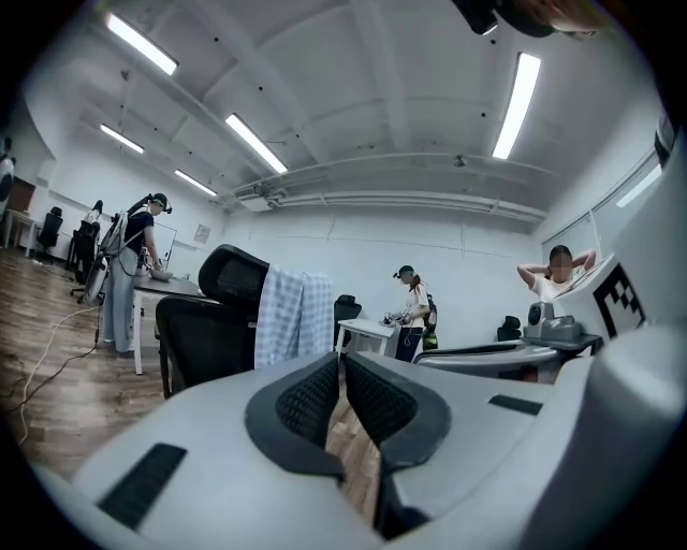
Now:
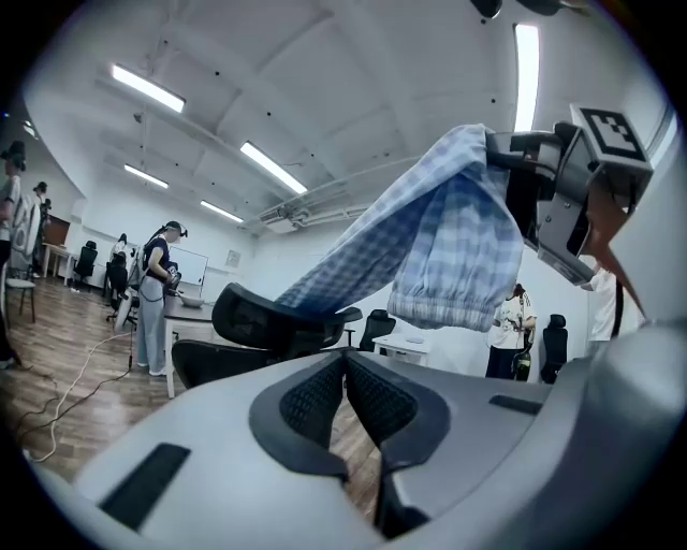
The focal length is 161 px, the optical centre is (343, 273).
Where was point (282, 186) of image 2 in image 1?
[262, 163]
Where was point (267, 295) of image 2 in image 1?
hidden
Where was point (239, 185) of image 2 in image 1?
[218, 157]
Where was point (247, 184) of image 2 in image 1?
[226, 156]
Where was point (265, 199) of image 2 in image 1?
[242, 174]
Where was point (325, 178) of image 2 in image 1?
[307, 161]
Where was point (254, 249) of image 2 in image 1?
[225, 226]
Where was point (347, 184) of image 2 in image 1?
[328, 169]
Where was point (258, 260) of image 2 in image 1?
[227, 237]
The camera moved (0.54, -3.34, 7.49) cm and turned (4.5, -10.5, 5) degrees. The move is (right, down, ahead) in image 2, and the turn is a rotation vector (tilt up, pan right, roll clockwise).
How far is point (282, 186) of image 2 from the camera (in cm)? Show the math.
Same point in image 1: (262, 163)
Lens distortion: too large to triangulate
Depth by eye ≈ 313.7 cm
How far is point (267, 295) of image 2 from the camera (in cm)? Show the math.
Same point in image 1: hidden, so can't triangulate
Depth by eye ≈ 420.8 cm
